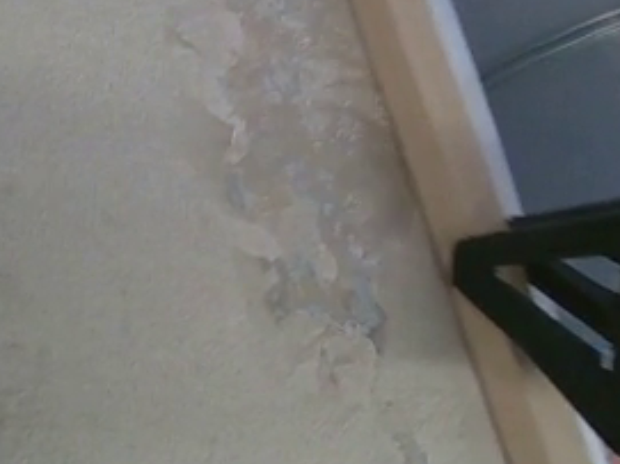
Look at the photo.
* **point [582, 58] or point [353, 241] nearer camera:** Point [353, 241]
